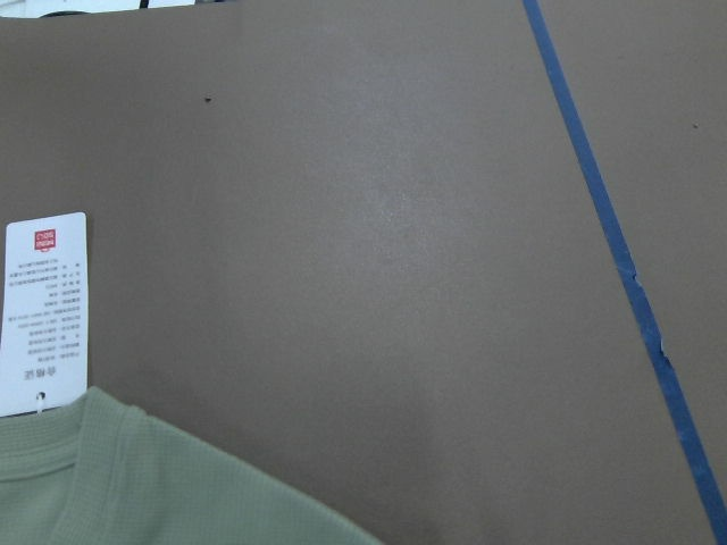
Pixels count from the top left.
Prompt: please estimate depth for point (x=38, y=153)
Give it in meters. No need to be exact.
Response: 0.29 m.

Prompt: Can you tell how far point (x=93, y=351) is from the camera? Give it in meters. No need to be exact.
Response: 0.25 m.

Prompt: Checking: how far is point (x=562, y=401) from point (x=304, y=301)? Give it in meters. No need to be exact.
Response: 0.13 m.

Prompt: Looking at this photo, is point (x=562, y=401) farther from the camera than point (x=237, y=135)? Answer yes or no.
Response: No.

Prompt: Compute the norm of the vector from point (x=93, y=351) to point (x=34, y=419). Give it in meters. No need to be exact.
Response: 0.04 m.

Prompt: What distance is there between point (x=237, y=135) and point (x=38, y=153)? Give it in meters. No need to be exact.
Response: 0.11 m.

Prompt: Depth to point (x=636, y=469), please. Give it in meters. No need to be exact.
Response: 0.24 m.

